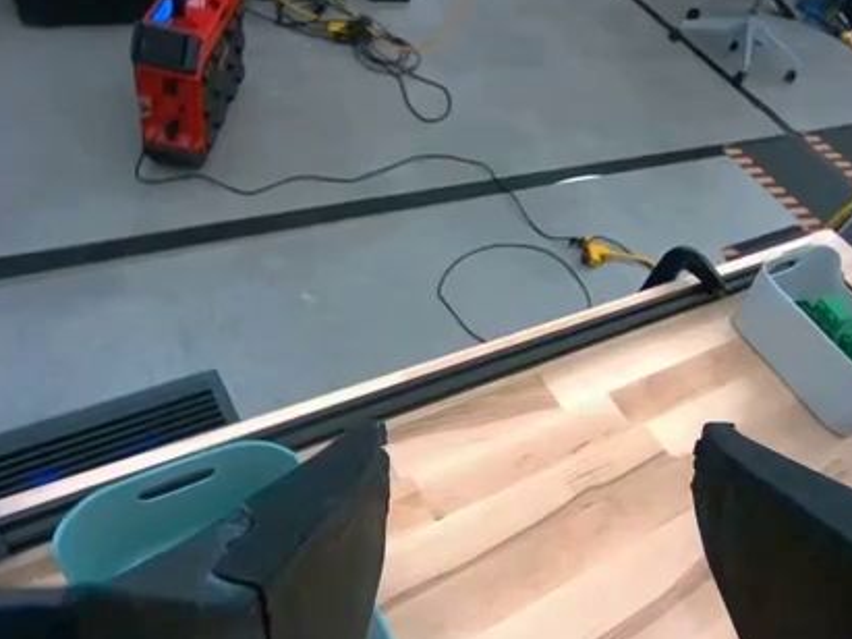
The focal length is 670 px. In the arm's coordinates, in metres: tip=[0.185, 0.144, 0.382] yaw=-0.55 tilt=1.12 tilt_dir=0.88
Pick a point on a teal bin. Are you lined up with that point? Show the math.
Teal bin: at (119, 528)
Going straight down, the gripper lands: below the image
Gap right in the image ~ -0.148 m
Gap up in the image ~ 0.133 m
Image right, in the arm's axes = (cos(yaw), sin(yaw)) = (cos(-0.55), sin(-0.55)) = (0.853, -0.523)
Image up, in the arm's axes = (-sin(yaw), cos(yaw)) = (0.523, 0.853)
Move = gap right * image right + gap up * image up = -0.148 * (0.853, -0.523) + 0.133 * (0.523, 0.853) = (-0.057, 0.191) m
New position = tip + move = (0.185, 0.144) + (-0.057, 0.191) = (0.128, 0.335) m
Length of the move = sqrt((-0.057)**2 + 0.191**2) = 0.199 m
Lined up (within 0.02 m)? 0.199 >= 0.02, so no
